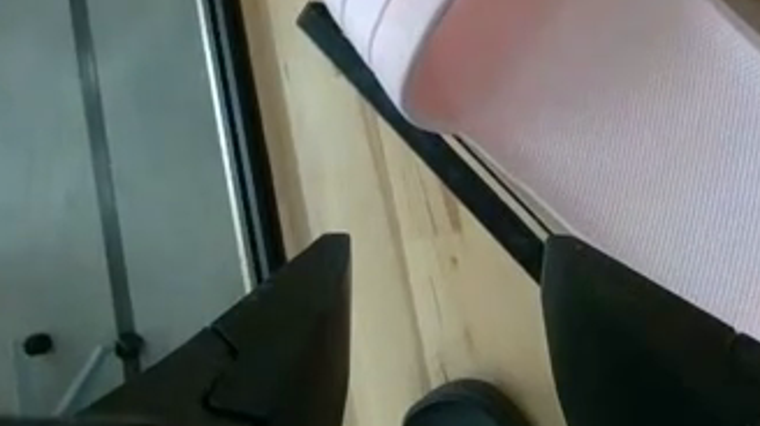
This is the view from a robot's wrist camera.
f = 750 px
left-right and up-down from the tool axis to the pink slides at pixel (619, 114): 6.5 centimetres to the right; 2.1 centimetres down
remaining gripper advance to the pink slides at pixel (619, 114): 14.0 centimetres
